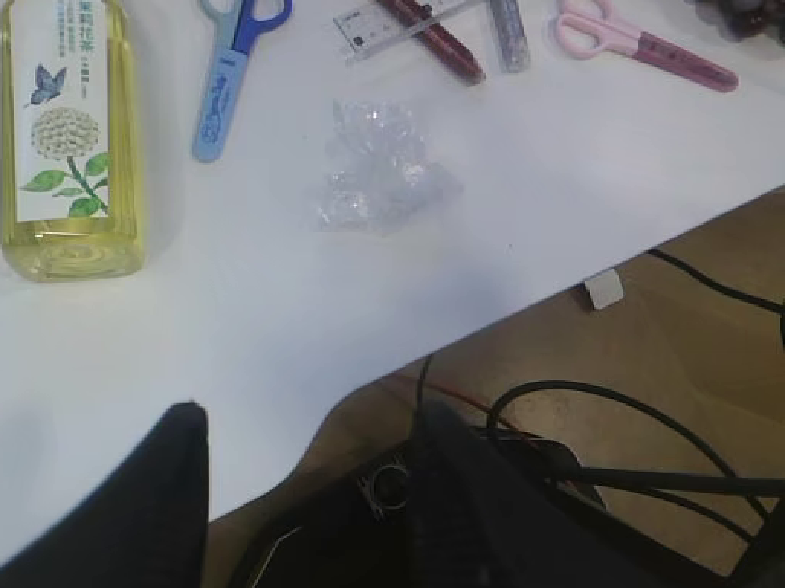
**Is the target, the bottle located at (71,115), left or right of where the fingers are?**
Left, as far as I can tell.

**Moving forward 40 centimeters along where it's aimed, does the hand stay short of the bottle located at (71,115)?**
no

